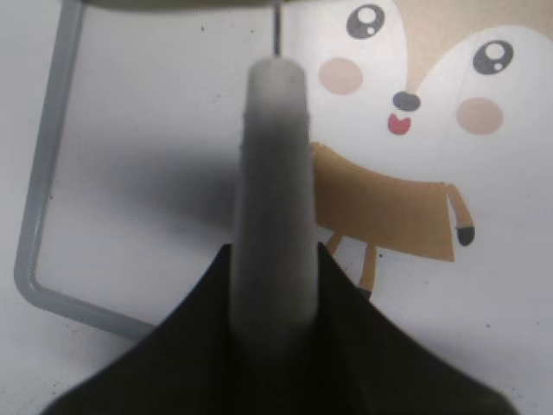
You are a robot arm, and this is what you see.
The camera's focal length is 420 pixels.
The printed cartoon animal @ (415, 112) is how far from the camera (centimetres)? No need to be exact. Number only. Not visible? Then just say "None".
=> 13
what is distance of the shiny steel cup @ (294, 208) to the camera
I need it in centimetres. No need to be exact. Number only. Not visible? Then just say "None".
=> None
